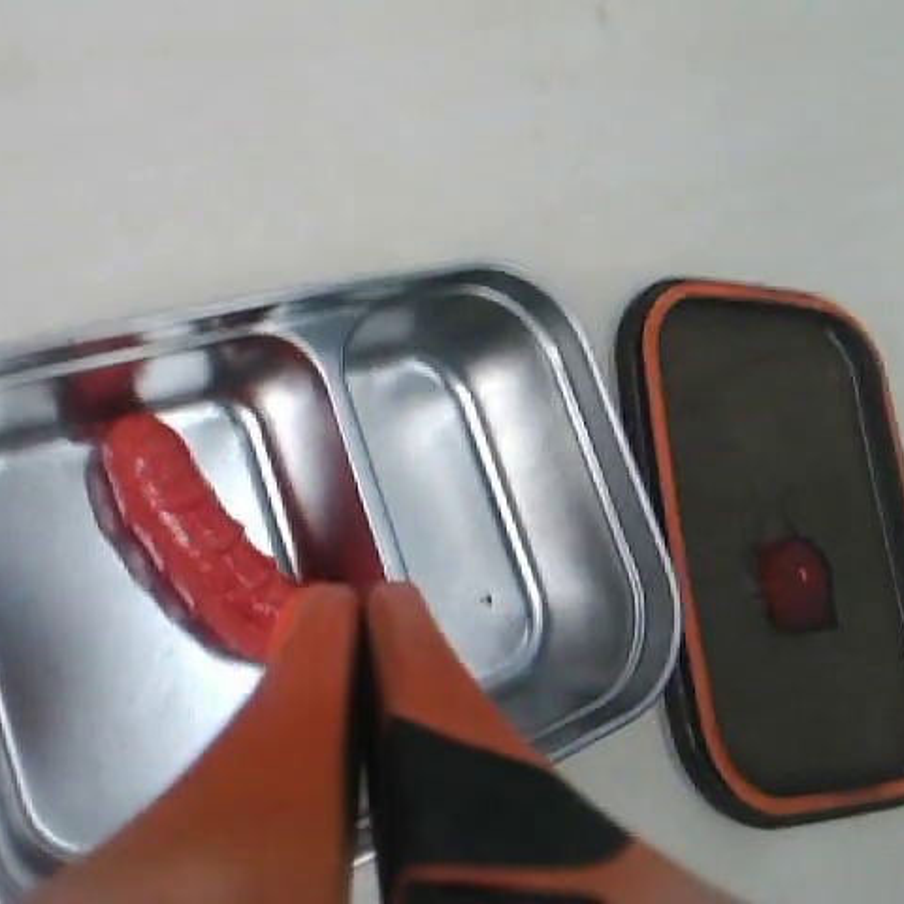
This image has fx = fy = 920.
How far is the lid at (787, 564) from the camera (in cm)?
38.1
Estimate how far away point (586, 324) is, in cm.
39.9
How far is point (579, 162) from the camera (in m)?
0.420
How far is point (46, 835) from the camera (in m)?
0.268
